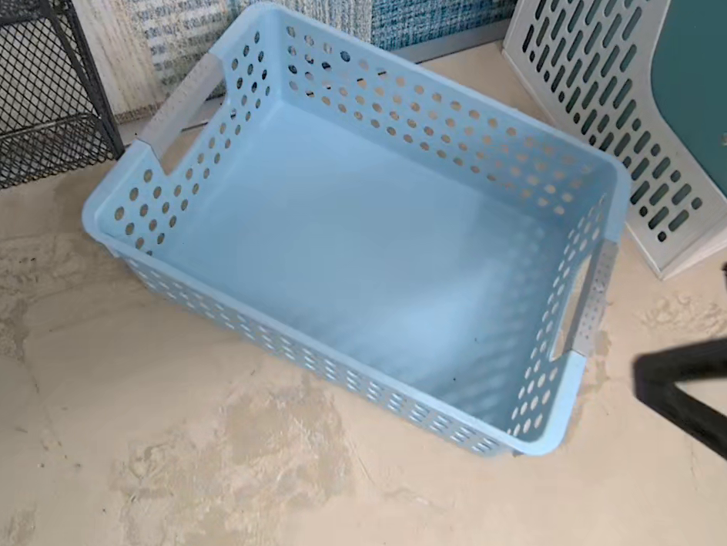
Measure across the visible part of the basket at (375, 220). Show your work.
Physical size ≈ 29.5 cm
Opposite edges: (154, 115), (593, 329)
Size in the image = √((593 − 154)² + (329 − 115)²) = 488 px
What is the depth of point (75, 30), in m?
0.327
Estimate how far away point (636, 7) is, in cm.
37.3
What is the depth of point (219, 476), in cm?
32.8
